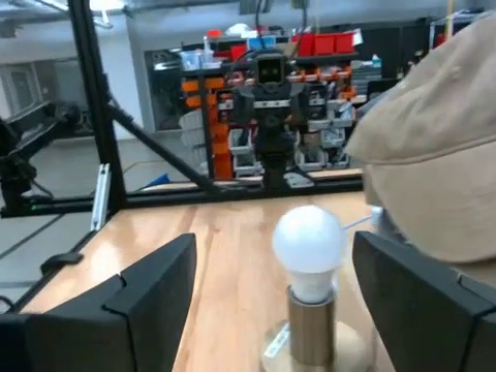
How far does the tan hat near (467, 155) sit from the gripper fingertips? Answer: 0.17 m
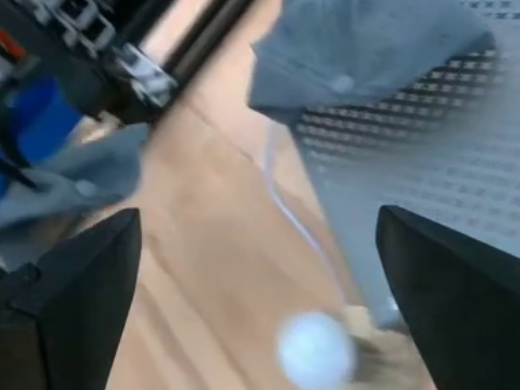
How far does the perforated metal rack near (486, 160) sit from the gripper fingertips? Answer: 0.27 m
